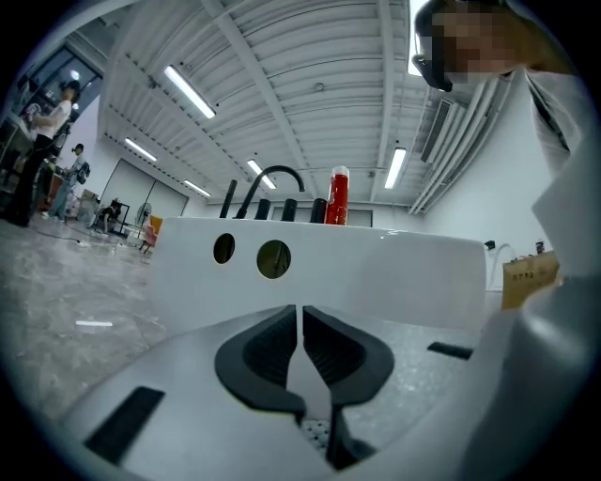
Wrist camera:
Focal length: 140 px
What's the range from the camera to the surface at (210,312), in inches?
Approximately 16.3 inches
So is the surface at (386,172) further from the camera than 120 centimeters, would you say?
Yes
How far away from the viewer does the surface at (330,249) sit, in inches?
Approximately 13.9 inches
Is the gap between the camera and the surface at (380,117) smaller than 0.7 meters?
No
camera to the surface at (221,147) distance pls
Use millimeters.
Approximately 2902 millimeters
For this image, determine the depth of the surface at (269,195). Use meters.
Approximately 5.078 meters
